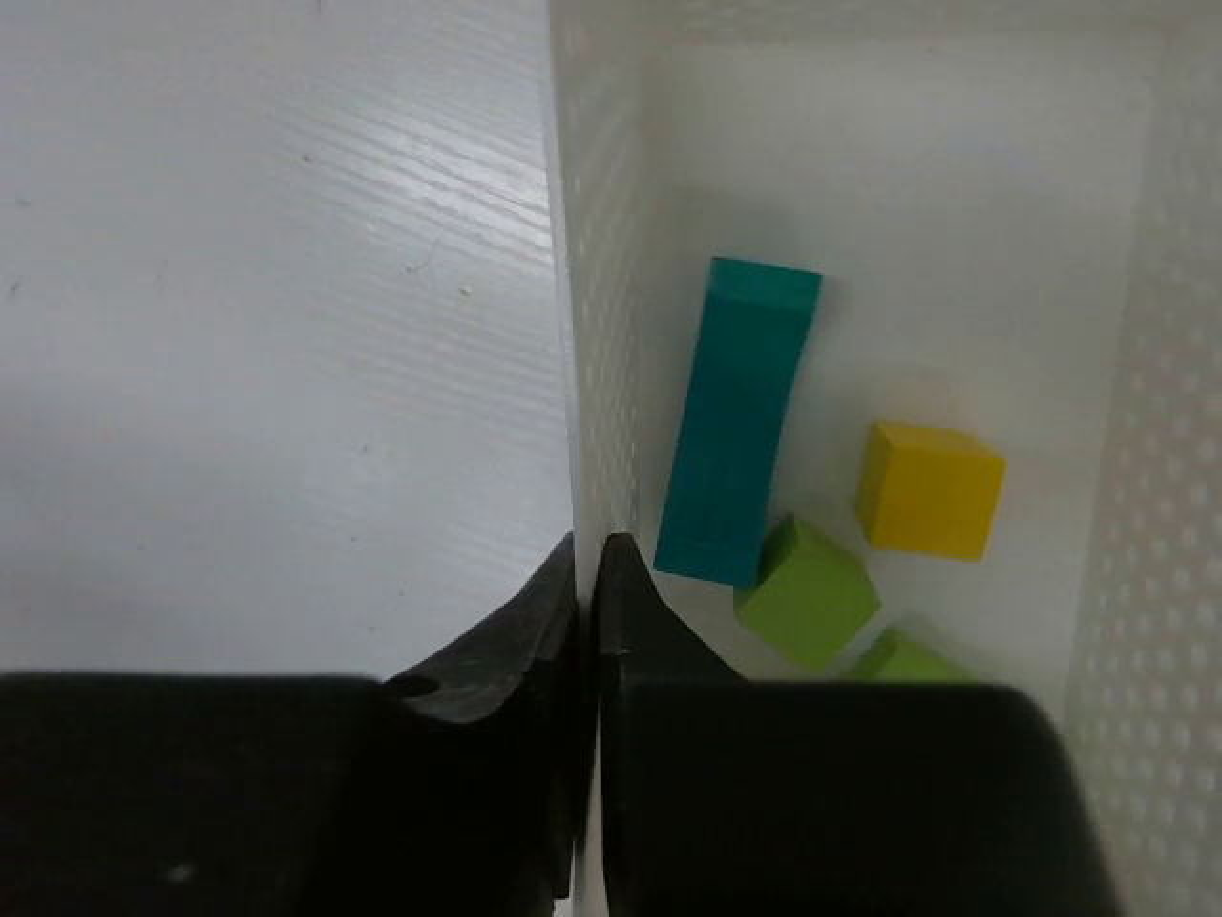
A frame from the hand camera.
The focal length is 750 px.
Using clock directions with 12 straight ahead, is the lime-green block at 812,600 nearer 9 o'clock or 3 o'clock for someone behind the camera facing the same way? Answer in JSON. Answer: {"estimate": "3 o'clock"}
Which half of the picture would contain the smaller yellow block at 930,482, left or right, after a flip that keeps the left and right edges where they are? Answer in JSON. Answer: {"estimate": "right"}
